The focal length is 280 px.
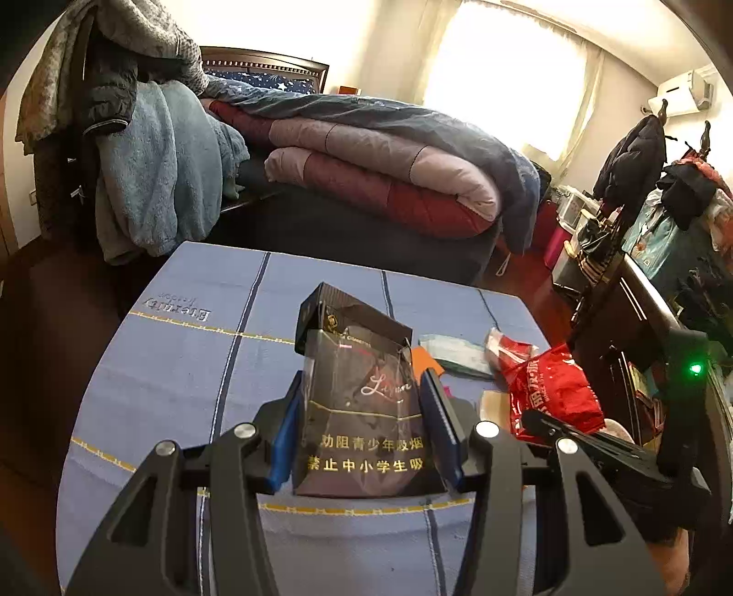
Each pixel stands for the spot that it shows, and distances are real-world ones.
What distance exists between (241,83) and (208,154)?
517 millimetres

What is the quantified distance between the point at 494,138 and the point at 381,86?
311.1cm

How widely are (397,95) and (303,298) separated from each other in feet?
10.847

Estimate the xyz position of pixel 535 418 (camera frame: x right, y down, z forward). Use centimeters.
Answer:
(13.8, 9.3, 18.6)

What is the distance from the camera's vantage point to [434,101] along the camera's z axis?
243.1 centimetres

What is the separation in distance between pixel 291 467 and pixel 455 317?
1.096 feet

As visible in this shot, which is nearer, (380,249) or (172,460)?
(172,460)

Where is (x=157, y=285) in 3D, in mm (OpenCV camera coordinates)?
(-257, -23, 276)

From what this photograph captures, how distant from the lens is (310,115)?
55.5 cm

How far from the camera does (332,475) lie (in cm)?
7.7

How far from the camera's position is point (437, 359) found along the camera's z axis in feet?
0.951

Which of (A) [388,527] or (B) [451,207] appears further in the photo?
(B) [451,207]

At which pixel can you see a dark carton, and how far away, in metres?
(358, 330), 0.127 metres

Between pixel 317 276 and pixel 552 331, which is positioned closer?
pixel 317 276

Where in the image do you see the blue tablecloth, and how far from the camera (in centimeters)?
[183,367], 21.5 centimeters

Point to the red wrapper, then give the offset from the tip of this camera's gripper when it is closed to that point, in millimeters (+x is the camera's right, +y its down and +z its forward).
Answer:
[555,390], offset (165, 40, 68)

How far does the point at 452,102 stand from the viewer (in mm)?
2348

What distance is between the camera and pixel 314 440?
0.084 m

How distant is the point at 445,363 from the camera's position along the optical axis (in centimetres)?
29.0

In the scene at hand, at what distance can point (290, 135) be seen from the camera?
23.01 inches
